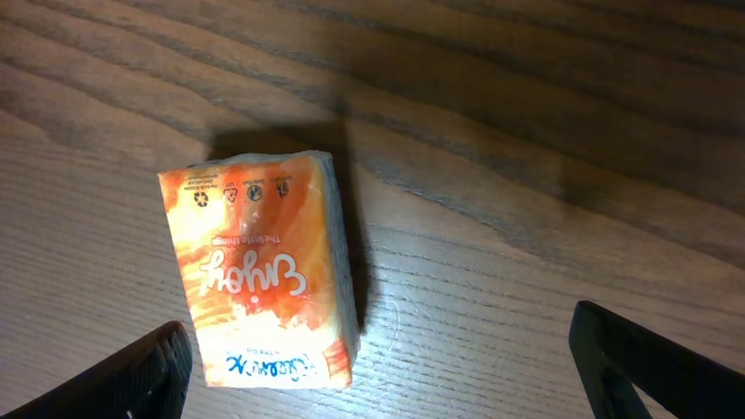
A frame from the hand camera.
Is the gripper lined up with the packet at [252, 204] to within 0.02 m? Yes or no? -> no
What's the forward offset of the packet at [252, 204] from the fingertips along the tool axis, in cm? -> 2.6 cm
